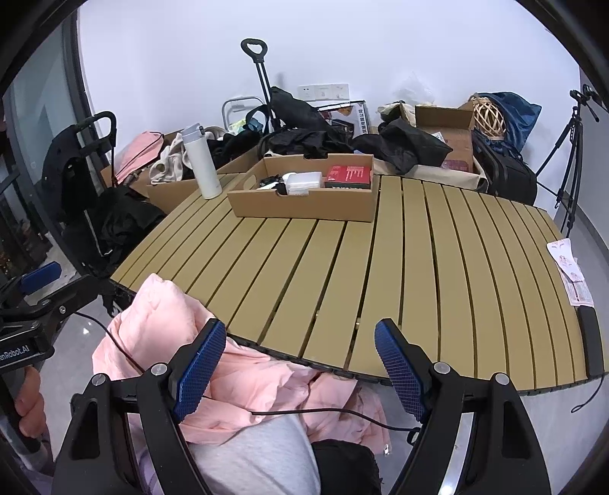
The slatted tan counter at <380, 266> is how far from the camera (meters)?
0.367 meters from the camera.
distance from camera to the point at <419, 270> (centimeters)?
Roughly 34.9 centimeters.
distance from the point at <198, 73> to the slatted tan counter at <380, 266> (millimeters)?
They're about 1501 millimeters apart.
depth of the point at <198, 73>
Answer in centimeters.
Its depth is about 99.0 centimeters.
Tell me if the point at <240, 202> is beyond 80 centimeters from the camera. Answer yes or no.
No
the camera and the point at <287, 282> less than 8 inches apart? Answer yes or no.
No
